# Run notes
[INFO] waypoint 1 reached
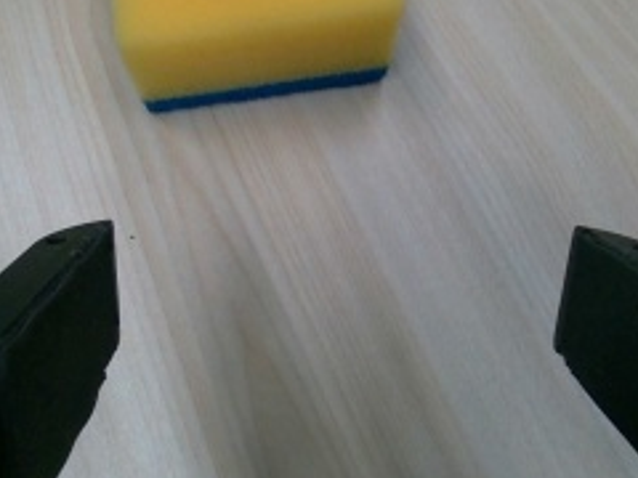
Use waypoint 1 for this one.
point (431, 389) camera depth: 146 mm.
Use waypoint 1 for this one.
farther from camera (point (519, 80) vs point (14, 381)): Point (519, 80).
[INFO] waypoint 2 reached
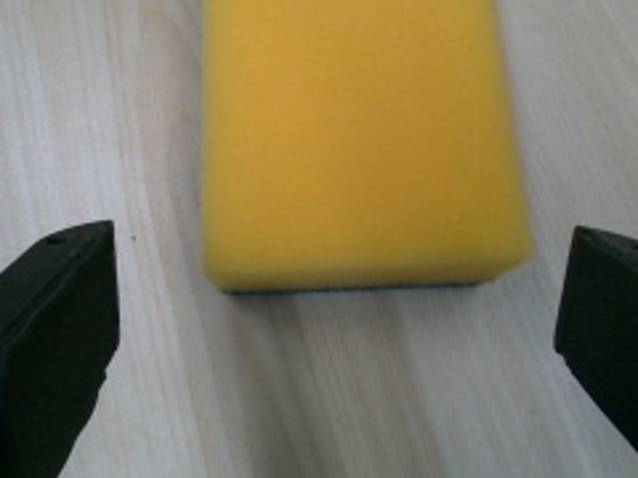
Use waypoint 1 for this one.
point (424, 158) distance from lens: 160 mm.
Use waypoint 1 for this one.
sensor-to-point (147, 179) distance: 156 mm.
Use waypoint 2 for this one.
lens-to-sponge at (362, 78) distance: 130 mm.
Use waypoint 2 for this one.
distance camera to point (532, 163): 163 mm.
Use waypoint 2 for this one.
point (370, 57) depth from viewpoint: 131 mm.
